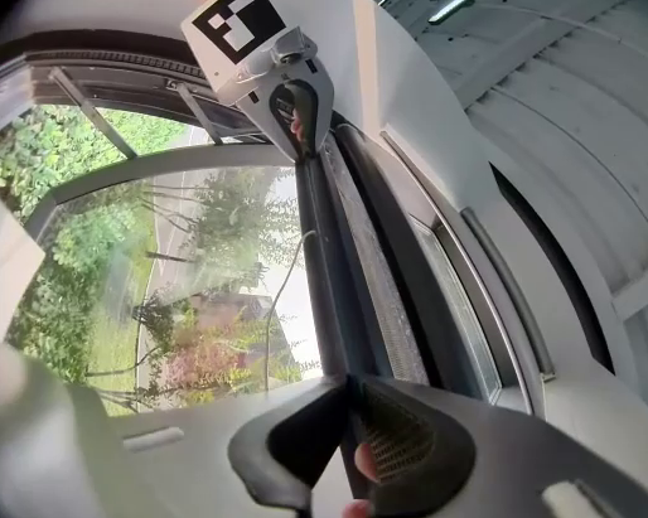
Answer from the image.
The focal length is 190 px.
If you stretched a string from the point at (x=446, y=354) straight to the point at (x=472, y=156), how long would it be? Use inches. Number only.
26.3
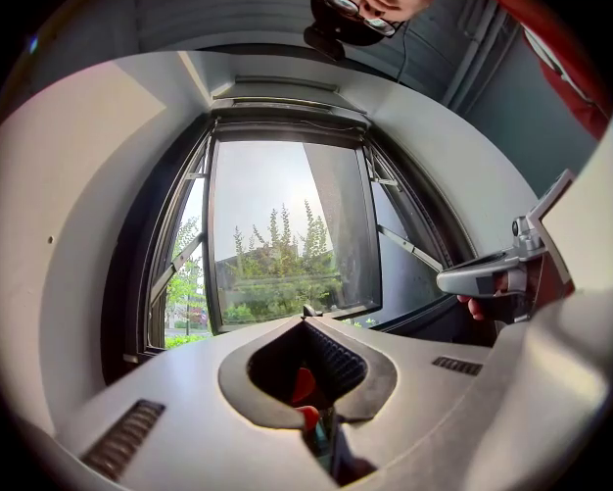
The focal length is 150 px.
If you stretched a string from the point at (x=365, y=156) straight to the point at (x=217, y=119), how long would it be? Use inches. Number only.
25.9
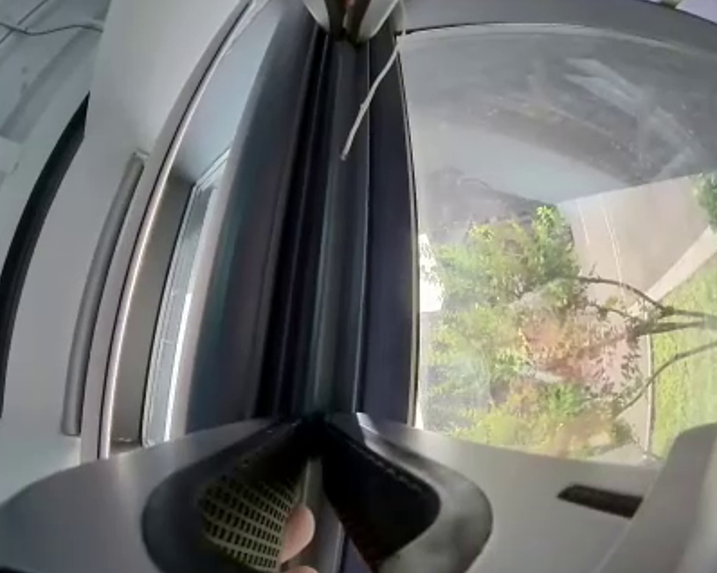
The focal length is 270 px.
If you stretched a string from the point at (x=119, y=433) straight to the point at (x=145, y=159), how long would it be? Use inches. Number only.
28.1
